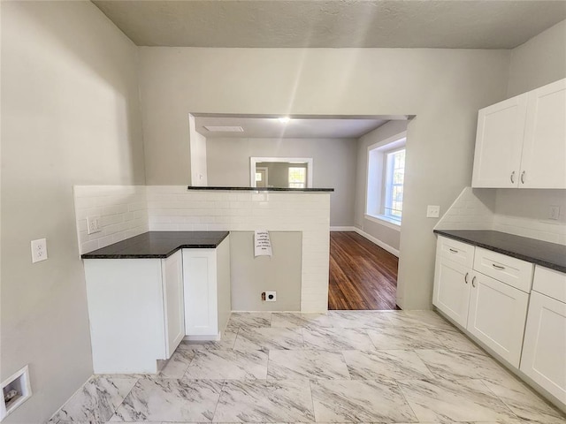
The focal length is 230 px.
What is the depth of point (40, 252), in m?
1.248
